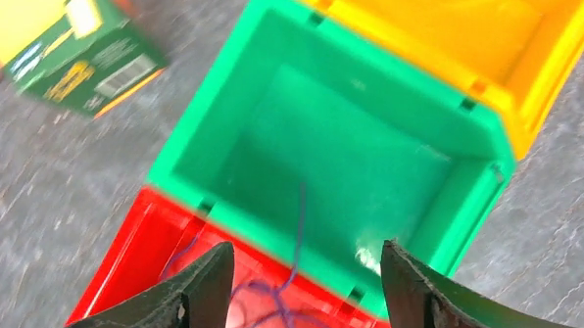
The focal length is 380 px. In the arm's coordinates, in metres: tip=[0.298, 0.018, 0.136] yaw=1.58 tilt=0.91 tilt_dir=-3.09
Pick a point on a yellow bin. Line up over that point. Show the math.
Yellow bin: at (504, 34)
Going straight down, the gripper lands at: (315, 236)
Offset right in the picture ≈ 0.133 m
Offset up in the picture ≈ 0.140 m
Picture right, in the arm's axes = (cos(yaw), sin(yaw)) = (cos(1.58), sin(1.58)) = (-0.009, 1.000)
Picture up, in the arm's axes = (-sin(yaw), cos(yaw)) = (-1.000, -0.009)
Move = offset right * picture right + offset up * picture up = 0.133 * (-0.009, 1.000) + 0.140 * (-1.000, -0.009) = (-0.141, 0.132) m
Target = tip + move = (0.298, 0.018) + (-0.141, 0.132) = (0.157, 0.150) m
Distance to move = sqrt((-0.141)^2 + 0.132^2) = 0.193 m
Lined up before the move (within 0.02 m)? 0.193 >= 0.02, so no
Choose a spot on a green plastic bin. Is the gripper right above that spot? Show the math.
Green plastic bin: at (399, 159)
Going straight down, the gripper lands at: (315, 236)
Offset right in the picture ≈ 0.058 m
Offset up in the picture ≈ 0.053 m
Picture right, in the arm's axes = (cos(yaw), sin(yaw)) = (cos(1.58), sin(1.58)) = (-0.009, 1.000)
Picture up, in the arm's axes = (-sin(yaw), cos(yaw)) = (-1.000, -0.009)
Move = offset right * picture right + offset up * picture up = 0.058 * (-0.009, 1.000) + 0.053 * (-1.000, -0.009) = (-0.054, 0.058) m
Target = tip + move = (0.298, 0.018) + (-0.054, 0.058) = (0.244, 0.076) m
Distance to move = sqrt((-0.054)^2 + 0.058^2) = 0.079 m
Lined up (within 0.02 m)? 0.079 >= 0.02, so no
